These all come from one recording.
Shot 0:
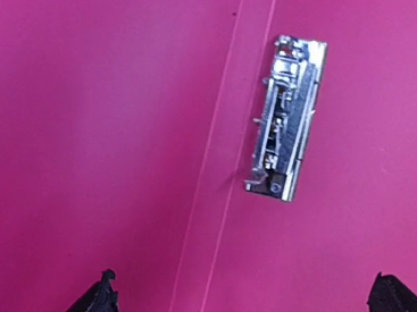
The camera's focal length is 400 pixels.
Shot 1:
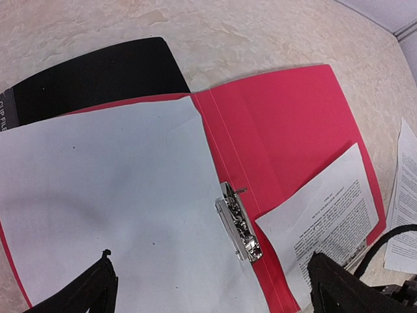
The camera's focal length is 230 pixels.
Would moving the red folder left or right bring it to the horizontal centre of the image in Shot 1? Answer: left
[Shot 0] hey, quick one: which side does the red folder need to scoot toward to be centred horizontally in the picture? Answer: right
